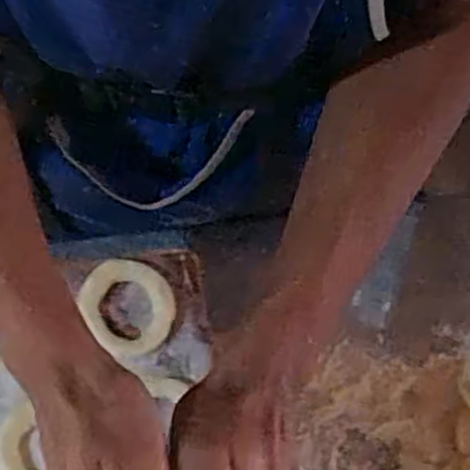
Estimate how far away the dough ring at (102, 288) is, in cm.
49.7
